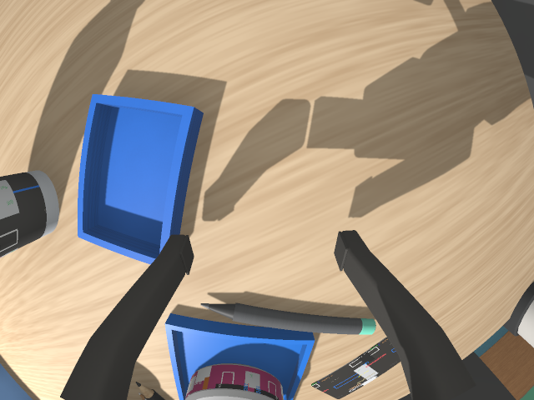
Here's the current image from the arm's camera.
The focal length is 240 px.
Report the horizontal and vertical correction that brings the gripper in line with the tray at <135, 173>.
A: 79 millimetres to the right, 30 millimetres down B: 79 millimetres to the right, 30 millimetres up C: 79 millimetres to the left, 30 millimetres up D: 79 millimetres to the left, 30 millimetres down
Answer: C
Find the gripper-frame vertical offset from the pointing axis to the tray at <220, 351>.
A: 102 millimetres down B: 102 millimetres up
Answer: A
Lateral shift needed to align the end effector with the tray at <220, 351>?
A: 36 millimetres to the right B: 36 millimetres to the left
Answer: B
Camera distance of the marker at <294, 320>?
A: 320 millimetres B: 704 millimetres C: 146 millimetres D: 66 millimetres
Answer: C
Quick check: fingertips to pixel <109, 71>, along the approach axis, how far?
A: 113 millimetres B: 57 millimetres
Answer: B
